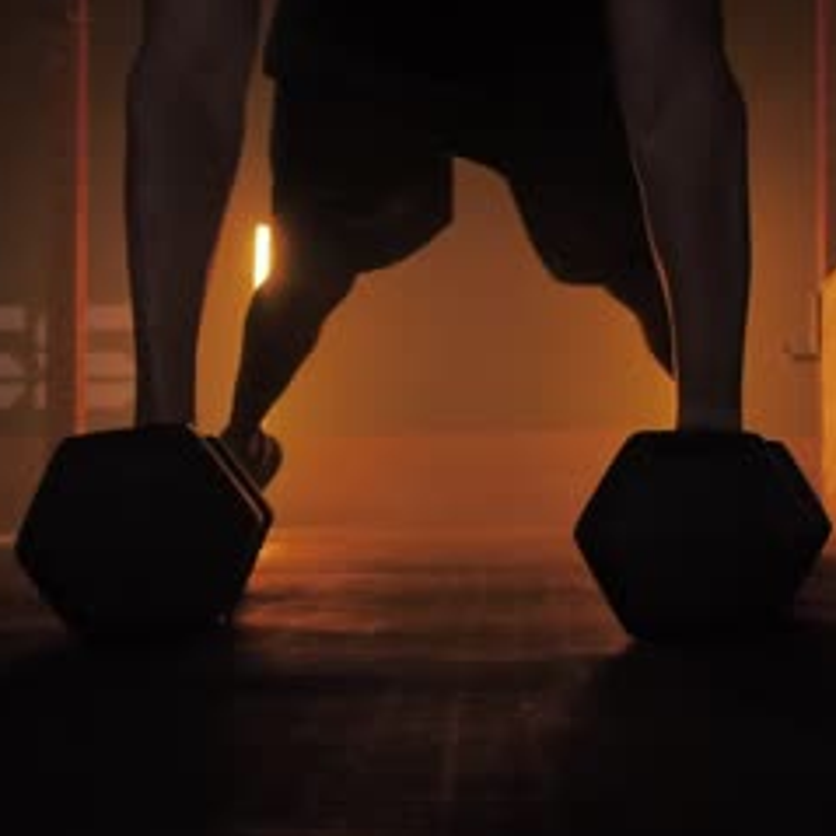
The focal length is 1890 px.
[request] is the dumbbell head at pixel [141, 533] more distant from the lens than the black shorts
(yes/no)
[reply] No
[request] Between the spot at pixel [431, 152] and the hexagonal dumbbell at pixel [701, 533], which is at greater depth?
[reply] The spot at pixel [431, 152]
[request] Which is the closer of the two, the spot at pixel [543, 75] or the spot at pixel [190, 246]?
[reply] The spot at pixel [190, 246]
